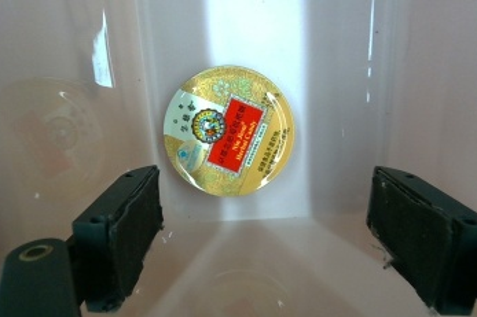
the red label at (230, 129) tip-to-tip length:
1.4 inches.
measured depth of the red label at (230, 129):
6.1 inches.
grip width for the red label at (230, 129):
0.6 inches.
